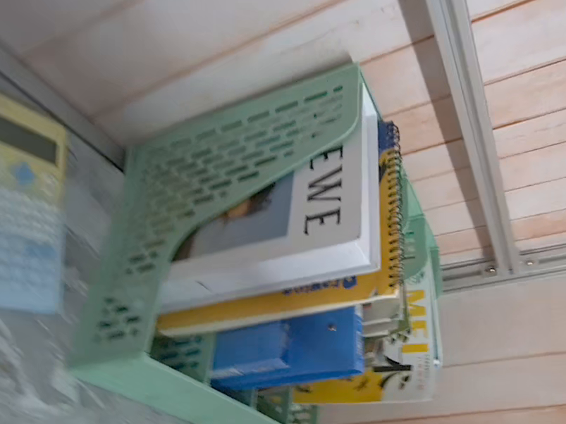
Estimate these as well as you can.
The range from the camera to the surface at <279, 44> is 47.3 centimetres.
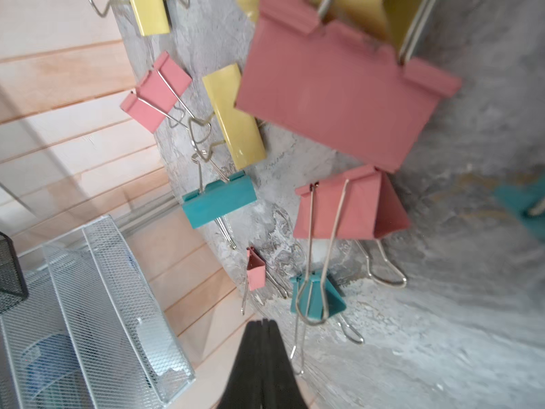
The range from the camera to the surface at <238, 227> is 26.4 centimetres.
